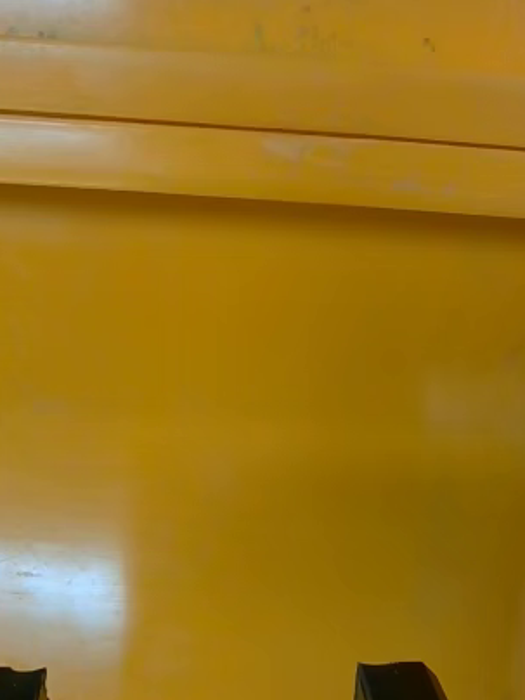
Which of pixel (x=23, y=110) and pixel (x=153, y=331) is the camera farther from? pixel (x=153, y=331)
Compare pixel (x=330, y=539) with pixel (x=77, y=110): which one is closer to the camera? pixel (x=77, y=110)
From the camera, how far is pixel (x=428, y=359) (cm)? 24.4 cm
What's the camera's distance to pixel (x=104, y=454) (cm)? 24.5 cm
